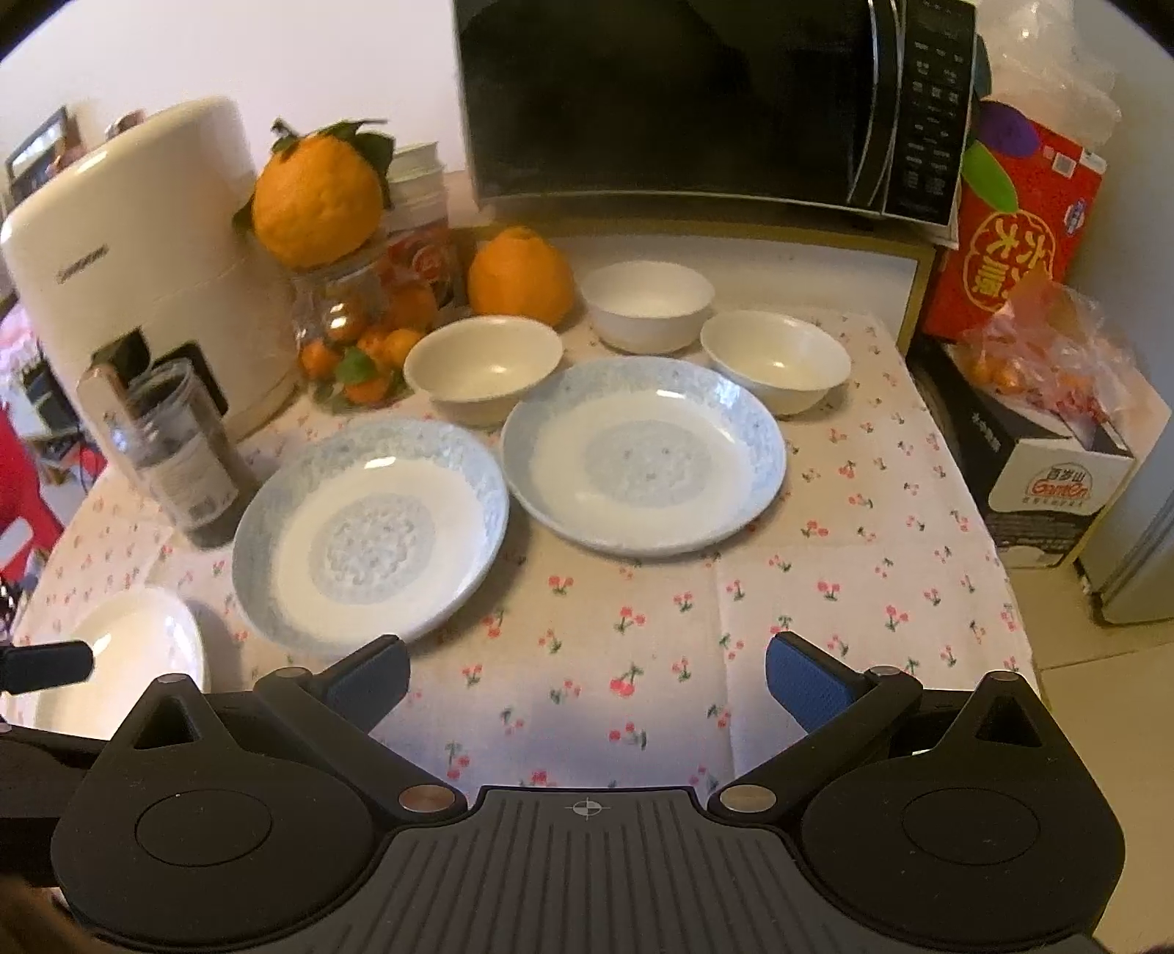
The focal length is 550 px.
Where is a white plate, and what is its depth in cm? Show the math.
Location: (629, 455)
Edge pixels: (502, 456), (785, 456)
Span in the image = 785 - 502 = 283 px
True span ~ 17.6 cm
Distance = focal length * true span / span in the image = 550 * 17.6 / 283 = 34.2 cm
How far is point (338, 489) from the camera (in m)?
0.347
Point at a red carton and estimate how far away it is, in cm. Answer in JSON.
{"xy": [980, 269], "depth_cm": 53.8}
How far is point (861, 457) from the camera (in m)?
0.358
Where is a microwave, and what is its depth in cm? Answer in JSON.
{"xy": [837, 104], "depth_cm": 33.1}
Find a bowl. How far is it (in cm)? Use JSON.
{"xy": [789, 362], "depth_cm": 41.1}
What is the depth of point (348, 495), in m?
0.344
